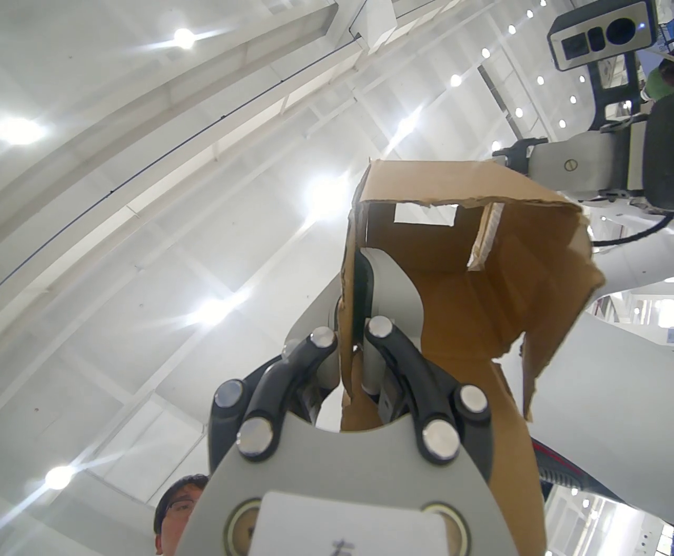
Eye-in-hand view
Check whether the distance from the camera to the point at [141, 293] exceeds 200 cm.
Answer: Yes
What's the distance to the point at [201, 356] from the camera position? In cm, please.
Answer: 402 cm
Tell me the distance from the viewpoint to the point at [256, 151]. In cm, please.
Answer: 397 cm
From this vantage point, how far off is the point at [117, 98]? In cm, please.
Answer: 289 cm
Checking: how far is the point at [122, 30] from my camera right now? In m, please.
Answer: 2.63 m
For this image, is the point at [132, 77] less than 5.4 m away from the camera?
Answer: Yes
